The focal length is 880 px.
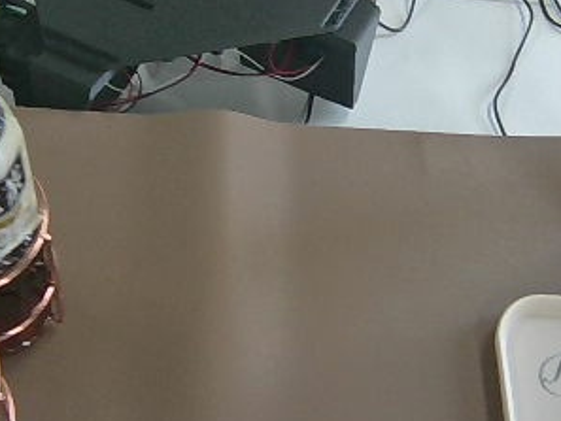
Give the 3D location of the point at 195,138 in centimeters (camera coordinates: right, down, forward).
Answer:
(-5.9, -5.0, 60.9)

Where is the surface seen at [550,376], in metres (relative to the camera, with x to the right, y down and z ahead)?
(0.169, 0.104, 0.556)

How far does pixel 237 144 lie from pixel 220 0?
117mm

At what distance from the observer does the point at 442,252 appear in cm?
59.3

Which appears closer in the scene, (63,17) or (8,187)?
(8,187)

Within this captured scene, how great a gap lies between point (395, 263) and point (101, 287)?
0.626 feet

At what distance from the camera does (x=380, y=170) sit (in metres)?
0.619

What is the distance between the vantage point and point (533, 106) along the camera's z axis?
0.809 m

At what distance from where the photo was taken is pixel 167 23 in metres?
0.628

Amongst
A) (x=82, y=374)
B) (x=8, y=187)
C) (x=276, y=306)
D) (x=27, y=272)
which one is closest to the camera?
(x=8, y=187)

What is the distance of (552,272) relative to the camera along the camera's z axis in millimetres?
596

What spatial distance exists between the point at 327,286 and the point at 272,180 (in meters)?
0.085

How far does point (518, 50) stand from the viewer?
2.768 ft

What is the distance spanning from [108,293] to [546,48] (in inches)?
20.50

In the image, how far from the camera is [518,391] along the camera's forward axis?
54.6 cm

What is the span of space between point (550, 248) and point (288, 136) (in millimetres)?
197

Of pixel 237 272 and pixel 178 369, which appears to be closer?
pixel 178 369

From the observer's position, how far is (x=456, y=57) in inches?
32.55

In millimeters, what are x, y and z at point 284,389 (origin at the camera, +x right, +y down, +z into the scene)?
(2, 107, 529)

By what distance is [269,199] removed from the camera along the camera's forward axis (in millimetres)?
594

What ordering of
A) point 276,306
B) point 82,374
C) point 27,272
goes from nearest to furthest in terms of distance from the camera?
point 27,272, point 82,374, point 276,306

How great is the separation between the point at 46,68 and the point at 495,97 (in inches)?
16.33

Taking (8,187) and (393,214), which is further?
(393,214)
